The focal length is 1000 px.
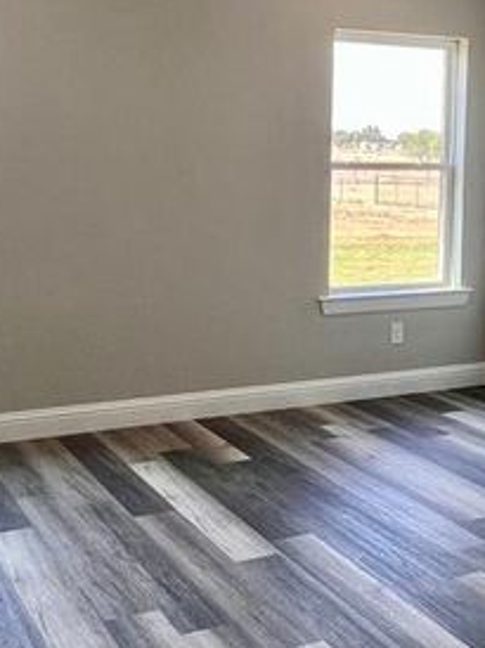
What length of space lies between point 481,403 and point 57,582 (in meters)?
3.05

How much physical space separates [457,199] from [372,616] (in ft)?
11.0

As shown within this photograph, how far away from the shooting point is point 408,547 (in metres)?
3.71

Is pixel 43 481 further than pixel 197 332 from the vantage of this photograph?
No

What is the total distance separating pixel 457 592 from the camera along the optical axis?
333cm

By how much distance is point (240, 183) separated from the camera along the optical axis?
5.32 metres

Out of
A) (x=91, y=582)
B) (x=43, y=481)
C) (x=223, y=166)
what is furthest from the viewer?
(x=223, y=166)

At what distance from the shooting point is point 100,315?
5123 mm

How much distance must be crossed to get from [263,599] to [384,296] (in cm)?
281

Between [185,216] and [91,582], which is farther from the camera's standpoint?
[185,216]

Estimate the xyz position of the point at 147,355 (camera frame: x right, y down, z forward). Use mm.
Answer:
(-487, 162, 5269)

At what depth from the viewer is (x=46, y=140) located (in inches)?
192

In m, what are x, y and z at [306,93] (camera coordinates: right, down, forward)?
(0.35, -1.27, 5.40)

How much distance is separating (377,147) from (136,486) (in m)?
2.50

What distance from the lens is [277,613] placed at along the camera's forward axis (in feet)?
10.5

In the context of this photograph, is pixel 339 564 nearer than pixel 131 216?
Yes

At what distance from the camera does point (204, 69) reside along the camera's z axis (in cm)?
514

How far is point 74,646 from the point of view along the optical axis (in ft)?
9.95

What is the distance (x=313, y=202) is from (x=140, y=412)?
4.86 feet

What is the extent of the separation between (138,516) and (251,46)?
257 cm

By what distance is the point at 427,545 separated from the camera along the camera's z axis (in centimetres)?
373

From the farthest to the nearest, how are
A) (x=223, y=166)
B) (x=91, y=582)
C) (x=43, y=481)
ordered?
(x=223, y=166) → (x=43, y=481) → (x=91, y=582)

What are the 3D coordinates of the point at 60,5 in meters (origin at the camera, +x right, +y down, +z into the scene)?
(-0.87, -1.53, 4.80)
